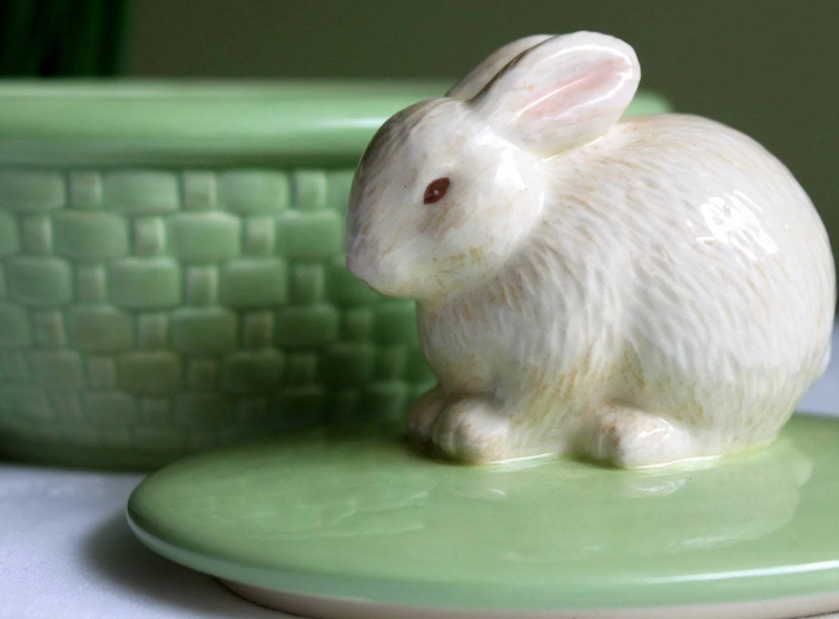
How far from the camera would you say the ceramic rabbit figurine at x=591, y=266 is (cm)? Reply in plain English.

Approximately 39.3 cm.

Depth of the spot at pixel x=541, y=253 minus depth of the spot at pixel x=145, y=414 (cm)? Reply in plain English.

About -6.4 cm.

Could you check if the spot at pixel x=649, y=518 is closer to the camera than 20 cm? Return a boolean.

False

